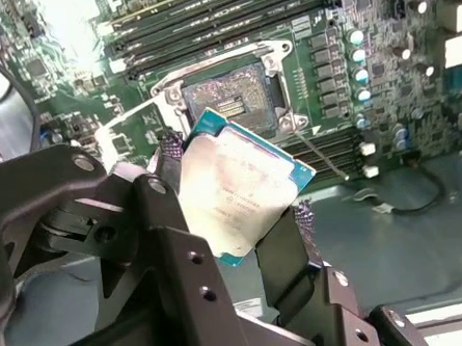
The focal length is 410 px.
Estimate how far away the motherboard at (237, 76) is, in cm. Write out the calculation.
True size ≈ 30.7 cm
Endpoints: (17, 76), (455, 76)
Apparent size = 455 − 17 = 438 px
Depth = focal length × true size ÷ apparent size = 410 × 30.7 ÷ 438 = 28.7 cm
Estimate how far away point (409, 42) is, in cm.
27.0
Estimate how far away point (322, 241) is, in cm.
29.8
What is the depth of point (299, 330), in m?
0.110
